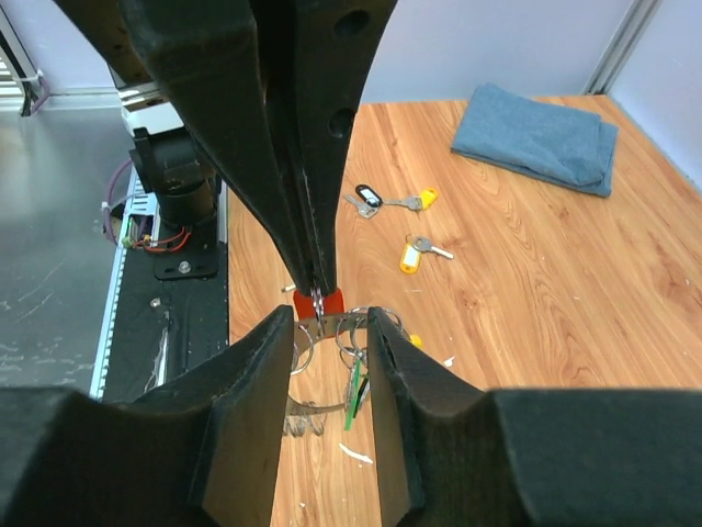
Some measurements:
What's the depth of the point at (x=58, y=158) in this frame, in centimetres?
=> 59.7
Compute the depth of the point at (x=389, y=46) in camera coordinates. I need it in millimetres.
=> 721
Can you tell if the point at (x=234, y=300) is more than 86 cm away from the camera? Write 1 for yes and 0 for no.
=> 0
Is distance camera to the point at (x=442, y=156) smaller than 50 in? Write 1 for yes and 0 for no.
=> 1
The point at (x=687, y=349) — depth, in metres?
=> 0.482
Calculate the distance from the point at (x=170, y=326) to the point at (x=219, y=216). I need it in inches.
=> 6.4
